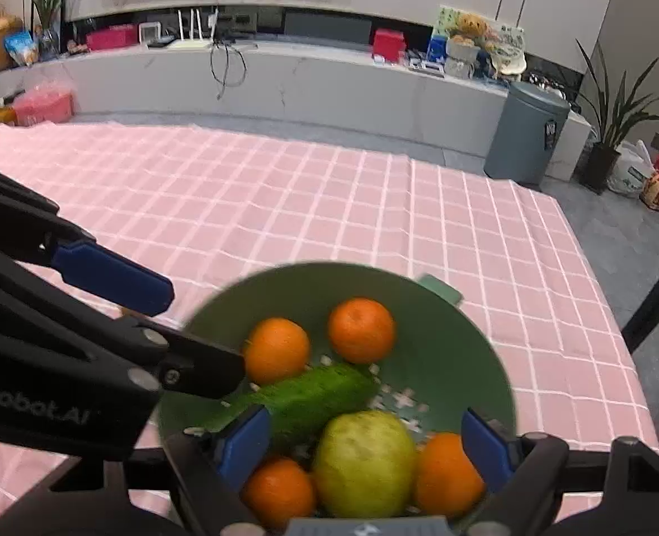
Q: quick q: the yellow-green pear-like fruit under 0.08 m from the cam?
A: no
